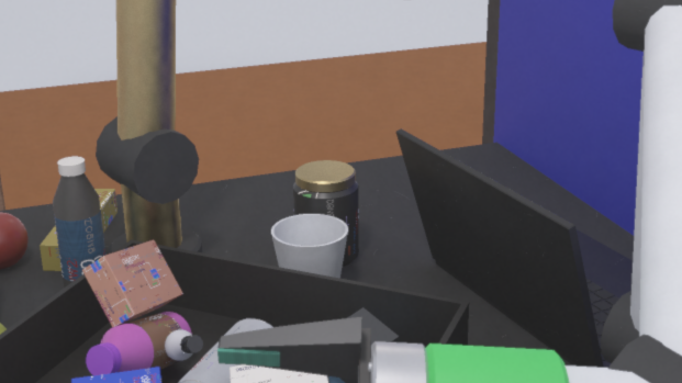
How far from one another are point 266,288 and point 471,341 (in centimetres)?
22.9

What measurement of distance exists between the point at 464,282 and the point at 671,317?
2.048ft

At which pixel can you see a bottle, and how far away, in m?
(135, 345), 0.897 m

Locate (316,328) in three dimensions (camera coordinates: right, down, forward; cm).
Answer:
(-1.3, 7.3, 51.2)

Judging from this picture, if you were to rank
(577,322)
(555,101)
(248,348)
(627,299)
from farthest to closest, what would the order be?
(555,101) > (577,322) > (627,299) > (248,348)

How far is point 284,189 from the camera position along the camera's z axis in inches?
55.92

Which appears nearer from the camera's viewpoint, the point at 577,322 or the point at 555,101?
the point at 577,322

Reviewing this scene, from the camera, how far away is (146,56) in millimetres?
1061

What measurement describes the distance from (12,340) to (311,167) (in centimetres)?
42.0

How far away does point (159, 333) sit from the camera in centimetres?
93.1

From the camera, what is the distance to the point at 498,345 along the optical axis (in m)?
1.020

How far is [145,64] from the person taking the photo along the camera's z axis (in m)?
1.063

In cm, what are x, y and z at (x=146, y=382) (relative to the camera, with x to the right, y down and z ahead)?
(-17.2, 16.9, 84.9)

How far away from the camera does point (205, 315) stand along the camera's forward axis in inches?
42.48

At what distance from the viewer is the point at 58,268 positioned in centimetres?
118.7

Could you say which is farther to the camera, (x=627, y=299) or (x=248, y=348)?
(x=627, y=299)

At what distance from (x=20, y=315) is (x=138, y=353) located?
0.262m

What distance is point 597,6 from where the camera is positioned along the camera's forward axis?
125.8 centimetres
